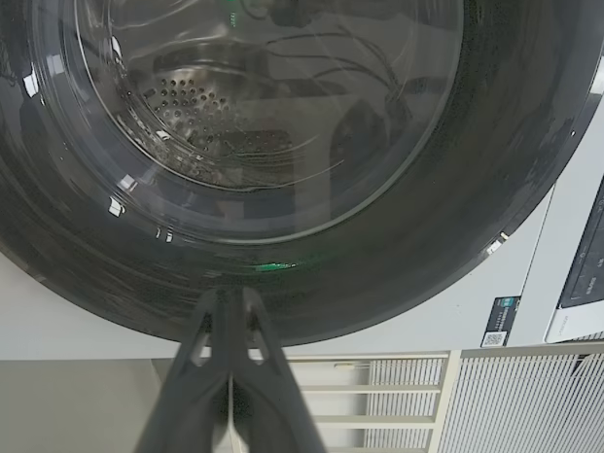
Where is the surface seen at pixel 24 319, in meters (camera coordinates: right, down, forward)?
(-0.281, 0.094, 0.444)

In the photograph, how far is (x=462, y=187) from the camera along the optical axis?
1.371ft

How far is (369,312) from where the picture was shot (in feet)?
1.449

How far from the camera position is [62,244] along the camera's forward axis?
40.5 centimetres

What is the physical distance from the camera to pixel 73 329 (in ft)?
1.485

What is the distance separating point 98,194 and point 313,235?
0.205 metres

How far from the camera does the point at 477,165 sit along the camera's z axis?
16.15 inches

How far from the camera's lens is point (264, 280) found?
0.453 m

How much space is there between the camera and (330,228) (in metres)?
0.458

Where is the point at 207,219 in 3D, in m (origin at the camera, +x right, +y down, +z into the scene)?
(-0.091, -0.007, 0.453)

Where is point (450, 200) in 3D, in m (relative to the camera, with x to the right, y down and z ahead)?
(0.122, -0.021, 0.423)

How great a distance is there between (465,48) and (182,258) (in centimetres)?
29.6

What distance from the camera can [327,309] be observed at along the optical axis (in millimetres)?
445

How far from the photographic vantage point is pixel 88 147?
0.413 meters
